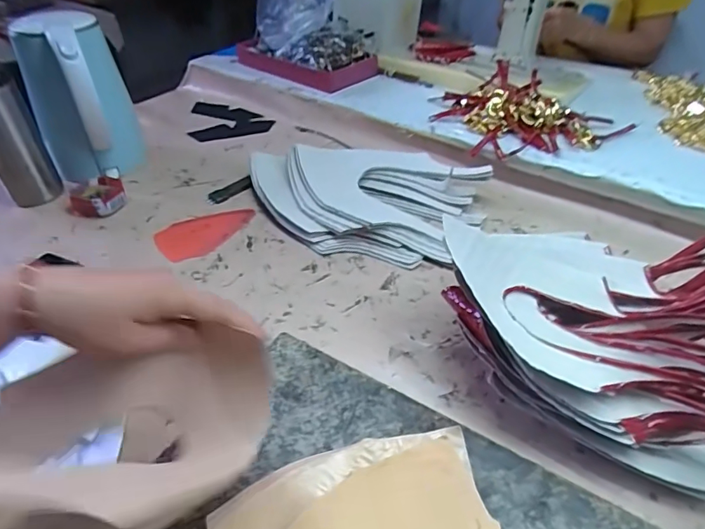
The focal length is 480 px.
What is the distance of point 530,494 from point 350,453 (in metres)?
0.14

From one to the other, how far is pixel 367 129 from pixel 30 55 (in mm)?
554

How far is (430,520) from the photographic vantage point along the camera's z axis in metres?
0.35

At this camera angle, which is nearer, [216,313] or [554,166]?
[216,313]

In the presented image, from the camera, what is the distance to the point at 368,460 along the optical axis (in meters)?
0.39

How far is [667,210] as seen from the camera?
2.113 ft

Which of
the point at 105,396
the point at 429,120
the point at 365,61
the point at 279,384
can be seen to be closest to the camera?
the point at 105,396

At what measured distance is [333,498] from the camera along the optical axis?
358 millimetres

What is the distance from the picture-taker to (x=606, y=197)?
672 mm

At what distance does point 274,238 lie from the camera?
680 mm

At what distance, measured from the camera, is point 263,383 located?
0.36 m

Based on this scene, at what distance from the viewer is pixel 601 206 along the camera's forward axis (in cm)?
67.8

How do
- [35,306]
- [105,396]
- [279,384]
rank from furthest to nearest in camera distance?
[279,384] → [105,396] → [35,306]

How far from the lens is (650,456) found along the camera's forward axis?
39.8 cm

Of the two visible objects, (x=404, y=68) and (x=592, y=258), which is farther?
(x=404, y=68)

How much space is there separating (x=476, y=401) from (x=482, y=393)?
0.01m

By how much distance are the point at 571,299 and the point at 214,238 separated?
47.2 cm

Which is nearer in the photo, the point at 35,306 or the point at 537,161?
the point at 35,306

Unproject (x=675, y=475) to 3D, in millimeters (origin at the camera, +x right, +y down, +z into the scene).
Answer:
(260, 170, 388)

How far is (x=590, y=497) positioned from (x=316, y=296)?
1.126ft

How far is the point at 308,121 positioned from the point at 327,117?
0.05 m

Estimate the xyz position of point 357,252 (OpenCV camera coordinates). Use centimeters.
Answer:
(0.7, -1.6, 64.0)

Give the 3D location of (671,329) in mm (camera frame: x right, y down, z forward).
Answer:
(284, 58, 429)
